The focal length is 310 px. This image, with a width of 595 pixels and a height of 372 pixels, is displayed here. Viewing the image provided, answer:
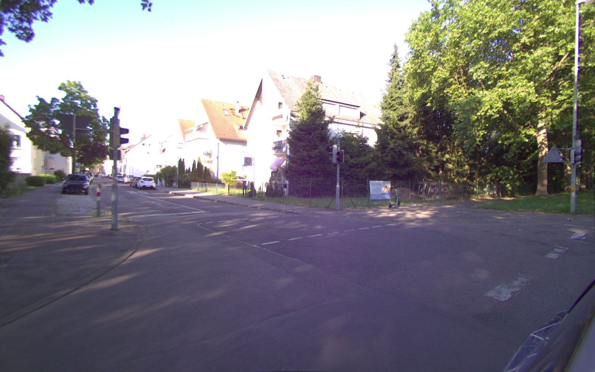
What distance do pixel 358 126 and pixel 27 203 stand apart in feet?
77.5

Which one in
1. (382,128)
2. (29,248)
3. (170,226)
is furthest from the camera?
(382,128)

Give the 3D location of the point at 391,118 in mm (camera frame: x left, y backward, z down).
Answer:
(-9153, -28766, -5745)

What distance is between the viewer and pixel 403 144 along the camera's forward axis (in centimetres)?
2804

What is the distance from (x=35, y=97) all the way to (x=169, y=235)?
3033 centimetres

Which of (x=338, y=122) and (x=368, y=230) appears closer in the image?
(x=368, y=230)

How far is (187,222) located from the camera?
10.6 meters

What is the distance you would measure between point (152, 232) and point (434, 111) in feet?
98.7

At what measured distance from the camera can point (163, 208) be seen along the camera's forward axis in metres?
15.2

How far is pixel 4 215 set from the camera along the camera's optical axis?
429 inches

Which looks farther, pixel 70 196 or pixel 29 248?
pixel 70 196

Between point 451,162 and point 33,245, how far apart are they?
37.6 metres

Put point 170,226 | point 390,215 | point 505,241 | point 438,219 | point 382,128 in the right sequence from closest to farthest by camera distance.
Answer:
1. point 505,241
2. point 170,226
3. point 438,219
4. point 390,215
5. point 382,128

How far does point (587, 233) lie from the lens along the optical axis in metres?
8.53

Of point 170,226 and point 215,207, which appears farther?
point 215,207

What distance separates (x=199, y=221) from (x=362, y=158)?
18230 mm

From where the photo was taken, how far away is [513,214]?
43.8ft

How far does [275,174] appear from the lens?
29.7m

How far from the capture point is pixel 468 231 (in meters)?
8.74

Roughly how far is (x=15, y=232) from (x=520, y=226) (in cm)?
1441

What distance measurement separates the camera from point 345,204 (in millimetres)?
18027

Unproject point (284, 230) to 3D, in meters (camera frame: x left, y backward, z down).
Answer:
(0.26, -8.97, 1.34)

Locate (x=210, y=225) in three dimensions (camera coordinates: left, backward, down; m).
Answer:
(2.58, -9.63, 1.31)
